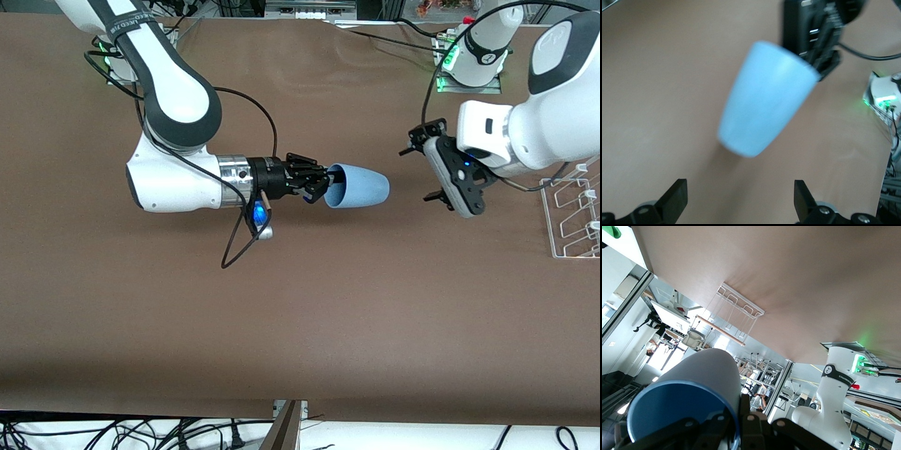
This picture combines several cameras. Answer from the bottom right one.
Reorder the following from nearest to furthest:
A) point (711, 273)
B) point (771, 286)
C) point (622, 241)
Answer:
point (771, 286)
point (711, 273)
point (622, 241)

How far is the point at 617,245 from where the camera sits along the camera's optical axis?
0.939m

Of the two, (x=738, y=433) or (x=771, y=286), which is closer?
(x=738, y=433)

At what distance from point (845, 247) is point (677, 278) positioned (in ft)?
2.904

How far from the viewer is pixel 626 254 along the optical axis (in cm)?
102.0

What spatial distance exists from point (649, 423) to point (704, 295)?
947mm

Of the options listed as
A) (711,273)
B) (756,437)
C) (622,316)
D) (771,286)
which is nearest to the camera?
(756,437)

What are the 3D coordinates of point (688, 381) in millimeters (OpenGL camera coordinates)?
(-40, -27, -112)

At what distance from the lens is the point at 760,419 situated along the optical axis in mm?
124

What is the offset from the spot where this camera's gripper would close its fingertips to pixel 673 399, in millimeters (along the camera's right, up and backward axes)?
(-64, 2, -5)

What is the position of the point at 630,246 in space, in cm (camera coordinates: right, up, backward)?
(-60.1, 45.4, -87.9)

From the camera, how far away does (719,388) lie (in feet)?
0.396

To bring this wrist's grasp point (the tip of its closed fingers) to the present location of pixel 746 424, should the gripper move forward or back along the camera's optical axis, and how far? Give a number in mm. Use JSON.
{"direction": "back", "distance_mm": 54}

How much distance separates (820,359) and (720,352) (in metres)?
0.976

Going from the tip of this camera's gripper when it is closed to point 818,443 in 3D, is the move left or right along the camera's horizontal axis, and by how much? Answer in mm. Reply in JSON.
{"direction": "right", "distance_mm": 45}

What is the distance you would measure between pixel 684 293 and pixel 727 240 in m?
0.738

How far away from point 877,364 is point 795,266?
0.579 meters

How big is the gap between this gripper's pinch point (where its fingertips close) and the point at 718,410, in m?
0.040

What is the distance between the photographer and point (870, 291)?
1.419 ft

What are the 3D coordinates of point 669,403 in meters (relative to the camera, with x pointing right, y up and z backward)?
(-0.076, -0.059, -0.164)

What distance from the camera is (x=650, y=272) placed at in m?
1.097

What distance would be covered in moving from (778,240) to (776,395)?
4.091ft

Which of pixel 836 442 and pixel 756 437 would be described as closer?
pixel 756 437

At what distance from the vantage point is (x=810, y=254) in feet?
1.378

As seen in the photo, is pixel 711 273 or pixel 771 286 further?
pixel 711 273

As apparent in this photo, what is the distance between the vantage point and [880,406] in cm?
126.8

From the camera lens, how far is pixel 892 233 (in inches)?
11.94
